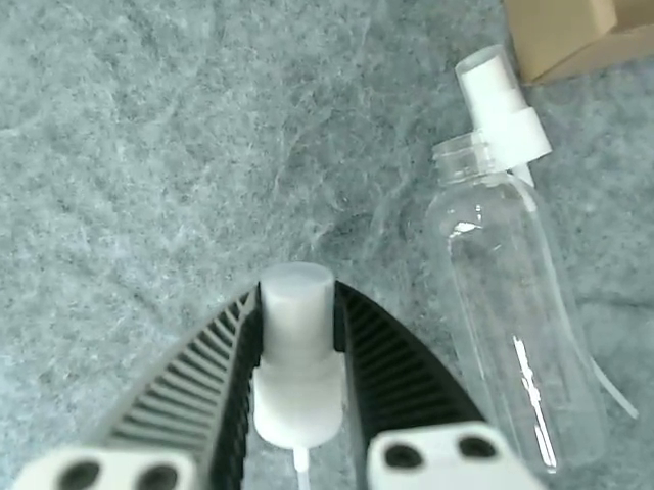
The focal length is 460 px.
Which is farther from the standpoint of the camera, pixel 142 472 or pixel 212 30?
pixel 212 30

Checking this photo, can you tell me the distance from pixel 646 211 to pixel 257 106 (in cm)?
14.5

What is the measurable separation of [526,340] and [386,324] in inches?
3.31

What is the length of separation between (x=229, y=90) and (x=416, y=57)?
0.07 m

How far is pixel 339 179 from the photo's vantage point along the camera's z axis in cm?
17.1

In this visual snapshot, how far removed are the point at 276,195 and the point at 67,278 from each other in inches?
3.51

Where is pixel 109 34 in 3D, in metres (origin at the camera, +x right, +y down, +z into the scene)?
(-0.079, -0.079, 0.170)

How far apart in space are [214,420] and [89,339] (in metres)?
0.12

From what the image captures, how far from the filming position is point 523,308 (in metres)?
0.17

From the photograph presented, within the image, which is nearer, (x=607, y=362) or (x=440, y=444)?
(x=440, y=444)

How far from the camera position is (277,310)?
122 mm

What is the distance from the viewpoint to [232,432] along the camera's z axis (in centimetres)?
8.5

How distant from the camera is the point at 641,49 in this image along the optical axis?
0.15 metres

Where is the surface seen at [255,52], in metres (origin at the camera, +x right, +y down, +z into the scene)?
(-0.025, -0.071, 0.169)

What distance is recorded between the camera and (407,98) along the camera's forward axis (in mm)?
166

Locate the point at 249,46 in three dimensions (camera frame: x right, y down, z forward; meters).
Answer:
(-0.028, -0.074, 0.169)

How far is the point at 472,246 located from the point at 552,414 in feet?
0.23

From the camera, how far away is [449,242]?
0.559ft

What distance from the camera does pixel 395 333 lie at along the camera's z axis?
111 millimetres

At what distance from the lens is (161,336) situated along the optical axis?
0.595 feet

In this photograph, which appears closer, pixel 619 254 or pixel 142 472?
pixel 142 472
